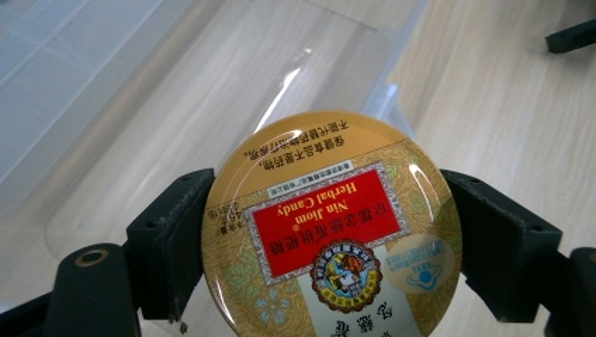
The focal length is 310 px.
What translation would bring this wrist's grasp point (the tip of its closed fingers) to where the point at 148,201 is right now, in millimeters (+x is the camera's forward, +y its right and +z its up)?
(126, -127, -20)

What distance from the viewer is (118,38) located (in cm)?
28.7

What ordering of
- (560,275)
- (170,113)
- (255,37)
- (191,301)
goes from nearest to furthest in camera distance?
(560,275) < (191,301) < (170,113) < (255,37)

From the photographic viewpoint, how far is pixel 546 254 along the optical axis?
0.213 feet

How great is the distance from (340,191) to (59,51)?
1.087ft

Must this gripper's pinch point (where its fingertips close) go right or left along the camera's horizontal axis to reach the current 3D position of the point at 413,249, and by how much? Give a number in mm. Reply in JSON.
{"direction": "right", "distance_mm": 19}

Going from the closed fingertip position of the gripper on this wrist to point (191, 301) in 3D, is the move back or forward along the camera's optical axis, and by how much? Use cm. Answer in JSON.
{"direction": "forward", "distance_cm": 10.3}

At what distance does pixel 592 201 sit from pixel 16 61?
511 millimetres

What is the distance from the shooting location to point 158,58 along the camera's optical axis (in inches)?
11.04

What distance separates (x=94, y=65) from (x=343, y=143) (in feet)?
0.96

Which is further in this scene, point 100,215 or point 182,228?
point 100,215

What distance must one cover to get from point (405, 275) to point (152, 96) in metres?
0.26

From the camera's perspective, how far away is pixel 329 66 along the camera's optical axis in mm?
278

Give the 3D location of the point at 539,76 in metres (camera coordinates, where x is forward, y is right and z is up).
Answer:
(0.276, 0.222, 0.084)

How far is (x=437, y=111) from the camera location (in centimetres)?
26.5

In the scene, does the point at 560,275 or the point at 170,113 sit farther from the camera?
the point at 170,113

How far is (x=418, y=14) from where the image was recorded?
29.8 cm

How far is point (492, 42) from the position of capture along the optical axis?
288 millimetres

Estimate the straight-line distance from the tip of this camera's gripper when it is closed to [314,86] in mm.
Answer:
178

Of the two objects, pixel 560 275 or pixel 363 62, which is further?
pixel 363 62

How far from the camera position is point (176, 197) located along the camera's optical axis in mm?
78

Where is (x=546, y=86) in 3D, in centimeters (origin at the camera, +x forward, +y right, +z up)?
(27.3, 22.6, 7.4)

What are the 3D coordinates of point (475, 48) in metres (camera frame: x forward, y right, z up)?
(0.286, 0.170, 0.113)

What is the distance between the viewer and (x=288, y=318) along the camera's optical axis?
0.241 ft

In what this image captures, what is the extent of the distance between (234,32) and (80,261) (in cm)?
27.3

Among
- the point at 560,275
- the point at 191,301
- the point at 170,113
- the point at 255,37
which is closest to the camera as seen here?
the point at 560,275

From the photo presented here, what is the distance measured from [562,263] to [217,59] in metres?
0.28
